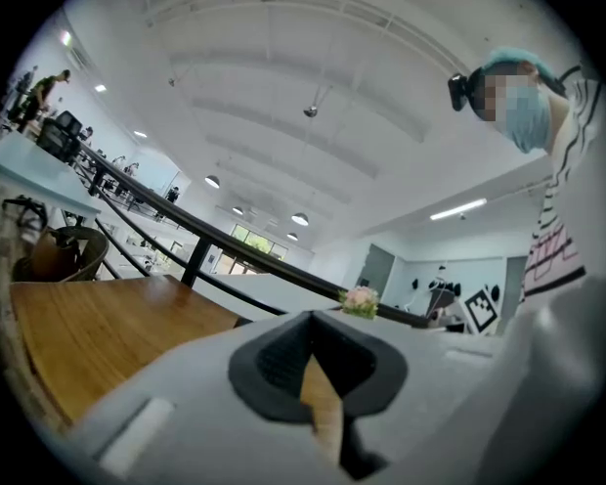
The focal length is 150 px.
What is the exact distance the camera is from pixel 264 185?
18.499 feet

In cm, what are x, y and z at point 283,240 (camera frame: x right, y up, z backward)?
(-100.9, 12.9, -777.1)

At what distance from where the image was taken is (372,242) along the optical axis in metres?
3.818

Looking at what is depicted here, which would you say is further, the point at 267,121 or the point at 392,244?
the point at 392,244

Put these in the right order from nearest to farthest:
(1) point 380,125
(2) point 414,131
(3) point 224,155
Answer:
1. (2) point 414,131
2. (1) point 380,125
3. (3) point 224,155

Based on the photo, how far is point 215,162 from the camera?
16.144 ft

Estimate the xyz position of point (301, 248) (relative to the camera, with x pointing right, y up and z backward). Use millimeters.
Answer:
(-75, -332, -7652)

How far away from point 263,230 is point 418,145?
23.510 ft

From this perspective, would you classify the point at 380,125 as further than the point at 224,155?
No

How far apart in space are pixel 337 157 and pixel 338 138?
0.545m

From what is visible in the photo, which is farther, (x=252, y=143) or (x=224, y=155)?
(x=224, y=155)

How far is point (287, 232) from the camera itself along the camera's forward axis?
7.363 meters

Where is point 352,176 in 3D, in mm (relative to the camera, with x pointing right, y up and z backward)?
(1340, 1796, -3697)

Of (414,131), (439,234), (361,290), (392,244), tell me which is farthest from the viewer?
(392,244)

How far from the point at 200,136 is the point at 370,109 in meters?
5.095

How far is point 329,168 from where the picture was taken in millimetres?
3802

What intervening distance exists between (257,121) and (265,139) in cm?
56.1

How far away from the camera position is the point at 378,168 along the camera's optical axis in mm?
3109

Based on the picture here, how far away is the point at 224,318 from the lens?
1.686 feet

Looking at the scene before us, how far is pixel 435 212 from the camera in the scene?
1541 mm

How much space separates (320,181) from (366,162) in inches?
64.15

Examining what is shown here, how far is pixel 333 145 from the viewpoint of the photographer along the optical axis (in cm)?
305.5

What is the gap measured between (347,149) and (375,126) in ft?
2.938
